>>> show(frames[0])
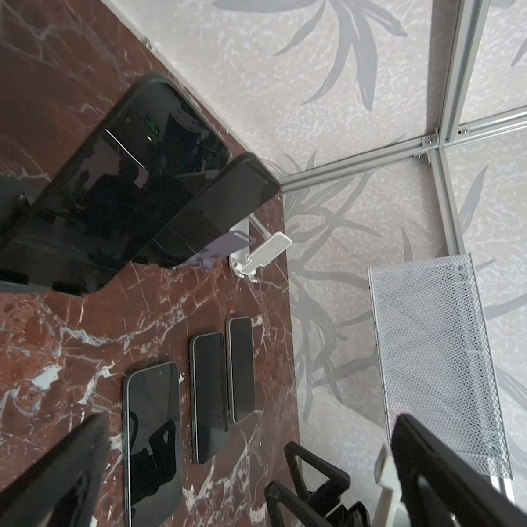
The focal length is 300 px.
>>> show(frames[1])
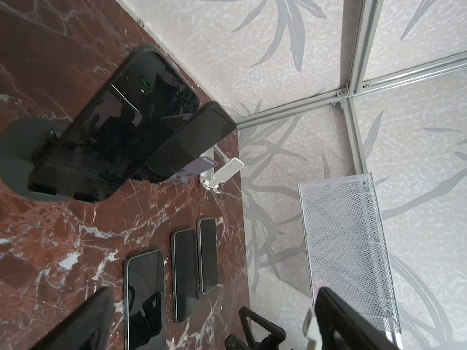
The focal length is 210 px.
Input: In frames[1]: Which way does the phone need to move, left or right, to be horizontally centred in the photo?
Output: Right.
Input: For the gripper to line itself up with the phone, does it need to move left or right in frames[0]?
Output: Left.
